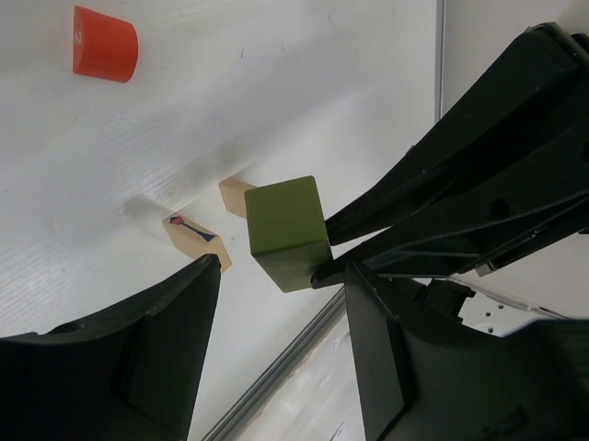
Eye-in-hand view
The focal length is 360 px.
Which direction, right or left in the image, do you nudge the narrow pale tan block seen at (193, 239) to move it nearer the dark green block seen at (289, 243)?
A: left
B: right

B

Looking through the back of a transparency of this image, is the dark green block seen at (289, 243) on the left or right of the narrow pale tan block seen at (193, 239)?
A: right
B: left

B

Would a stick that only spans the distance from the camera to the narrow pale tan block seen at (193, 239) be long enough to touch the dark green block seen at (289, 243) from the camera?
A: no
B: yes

B

